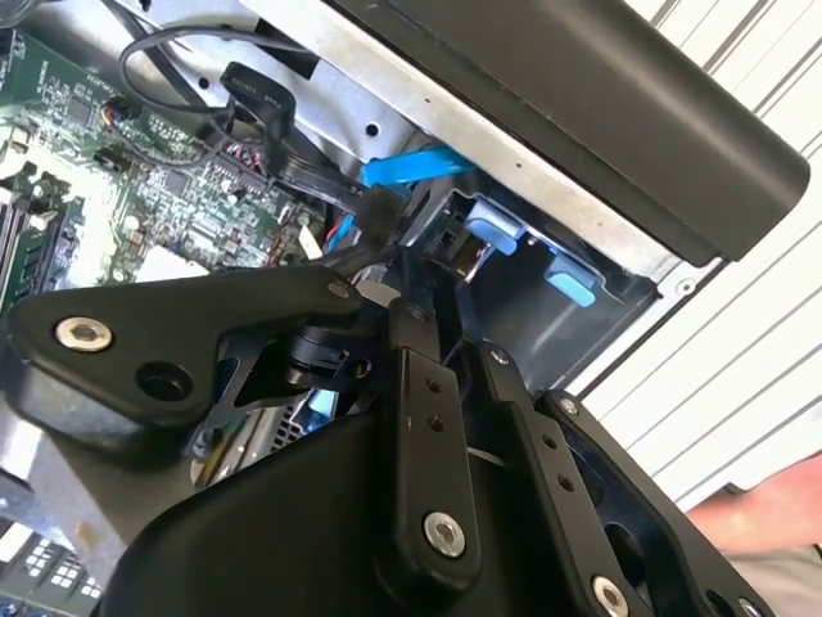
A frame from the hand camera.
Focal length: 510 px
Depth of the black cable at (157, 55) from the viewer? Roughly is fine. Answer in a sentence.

From the lens, the black cable at (157, 55) is about 27 cm away.

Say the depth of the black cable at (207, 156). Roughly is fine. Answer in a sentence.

The camera depth at the black cable at (207, 156) is 28 cm.

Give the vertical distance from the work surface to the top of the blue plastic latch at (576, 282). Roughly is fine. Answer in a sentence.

The top of the blue plastic latch at (576, 282) is 16 cm above the work surface.

